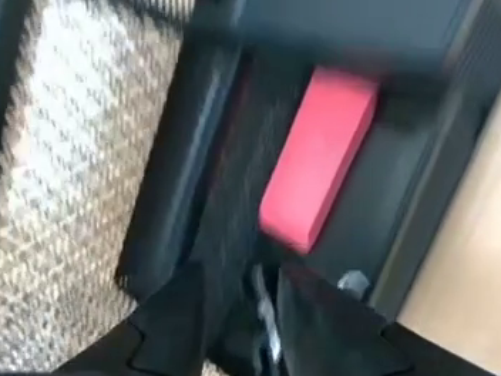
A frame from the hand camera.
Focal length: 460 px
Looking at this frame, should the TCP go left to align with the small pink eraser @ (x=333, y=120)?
no

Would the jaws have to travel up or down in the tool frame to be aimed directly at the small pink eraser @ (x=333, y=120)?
up

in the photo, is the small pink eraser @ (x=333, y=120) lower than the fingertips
no

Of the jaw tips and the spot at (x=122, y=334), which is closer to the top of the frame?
the jaw tips

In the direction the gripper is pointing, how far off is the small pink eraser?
approx. 4.3 cm

